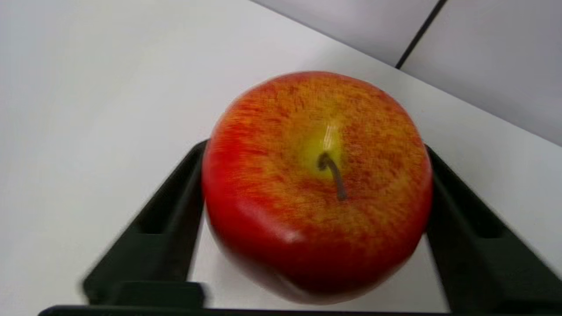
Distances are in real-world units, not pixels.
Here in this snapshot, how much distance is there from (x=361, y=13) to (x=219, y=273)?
0.189 m

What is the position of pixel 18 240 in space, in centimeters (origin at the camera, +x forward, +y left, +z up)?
(13.7, 12.8, -3.9)

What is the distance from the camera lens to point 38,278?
0.432 ft

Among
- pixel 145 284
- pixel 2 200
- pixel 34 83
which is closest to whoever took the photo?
pixel 145 284

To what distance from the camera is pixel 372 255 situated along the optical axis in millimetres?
74

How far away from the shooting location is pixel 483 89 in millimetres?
196

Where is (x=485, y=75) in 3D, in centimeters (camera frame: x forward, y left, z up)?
(19.0, -13.8, 5.7)

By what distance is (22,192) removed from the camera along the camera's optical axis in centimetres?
14.6

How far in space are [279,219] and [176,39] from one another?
0.169 m

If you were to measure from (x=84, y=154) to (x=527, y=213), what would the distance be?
253mm

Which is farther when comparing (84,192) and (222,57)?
(222,57)

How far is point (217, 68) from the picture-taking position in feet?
0.608

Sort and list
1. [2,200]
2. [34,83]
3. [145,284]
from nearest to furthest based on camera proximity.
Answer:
[145,284] → [2,200] → [34,83]

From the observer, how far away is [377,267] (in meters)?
0.075

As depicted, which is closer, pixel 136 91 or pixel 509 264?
pixel 509 264

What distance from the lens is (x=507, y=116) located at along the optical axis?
19.6 centimetres

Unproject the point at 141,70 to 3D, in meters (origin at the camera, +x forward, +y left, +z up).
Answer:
(0.181, 0.090, 0.057)

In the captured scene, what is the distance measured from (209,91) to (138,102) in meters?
0.043

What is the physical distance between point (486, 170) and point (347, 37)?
0.130m

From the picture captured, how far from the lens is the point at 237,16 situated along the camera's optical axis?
203 millimetres

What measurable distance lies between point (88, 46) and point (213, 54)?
0.081 m

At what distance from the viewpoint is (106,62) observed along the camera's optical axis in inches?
7.13

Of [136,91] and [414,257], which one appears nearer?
[414,257]
